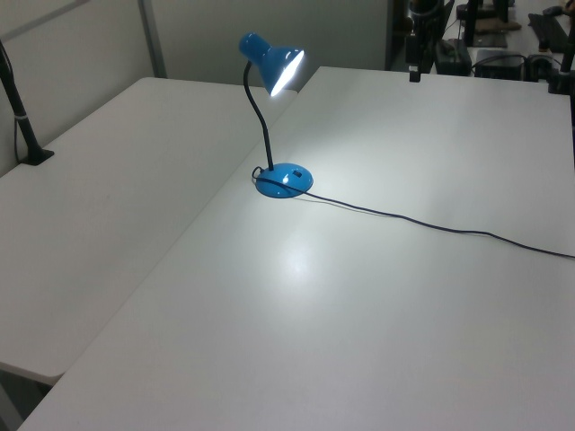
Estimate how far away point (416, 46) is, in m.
1.041
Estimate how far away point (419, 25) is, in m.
1.048
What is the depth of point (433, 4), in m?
1.025
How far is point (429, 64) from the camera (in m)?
1.151
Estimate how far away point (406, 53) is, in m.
1.060
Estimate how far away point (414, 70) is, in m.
1.092
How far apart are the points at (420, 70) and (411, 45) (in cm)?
6.5
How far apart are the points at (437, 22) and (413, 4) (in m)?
0.111
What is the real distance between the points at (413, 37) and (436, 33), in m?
0.125
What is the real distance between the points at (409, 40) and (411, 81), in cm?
9.5
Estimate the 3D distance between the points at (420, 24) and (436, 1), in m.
0.048
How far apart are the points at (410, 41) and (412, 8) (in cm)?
6.2
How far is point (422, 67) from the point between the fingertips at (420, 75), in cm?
3.4
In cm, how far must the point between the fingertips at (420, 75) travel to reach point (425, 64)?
3.5
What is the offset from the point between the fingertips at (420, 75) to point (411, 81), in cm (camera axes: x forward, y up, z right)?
-2.5, -1.7, -2.4
